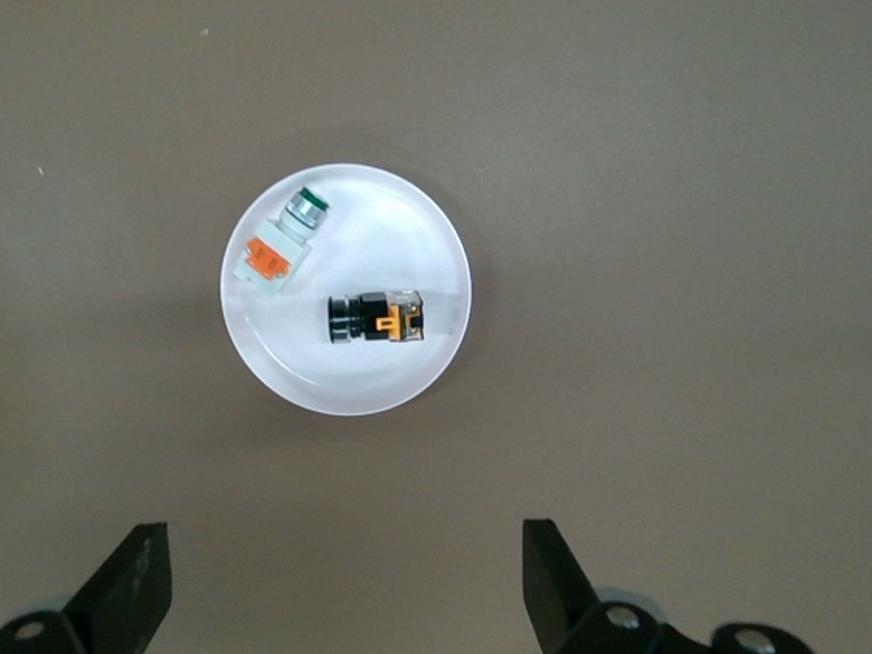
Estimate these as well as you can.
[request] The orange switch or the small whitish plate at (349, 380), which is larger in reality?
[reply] the small whitish plate
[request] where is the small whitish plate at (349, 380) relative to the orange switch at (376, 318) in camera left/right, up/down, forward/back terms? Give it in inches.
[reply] left: 0.8 inches / down: 1.9 inches / forward: 1.7 inches
